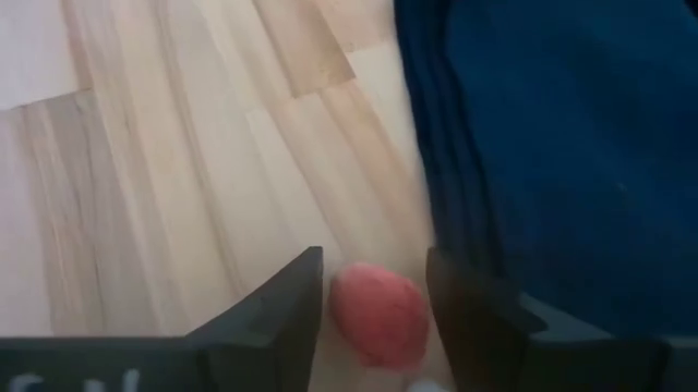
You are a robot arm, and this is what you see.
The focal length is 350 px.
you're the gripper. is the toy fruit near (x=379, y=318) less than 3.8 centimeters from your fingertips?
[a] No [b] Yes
b
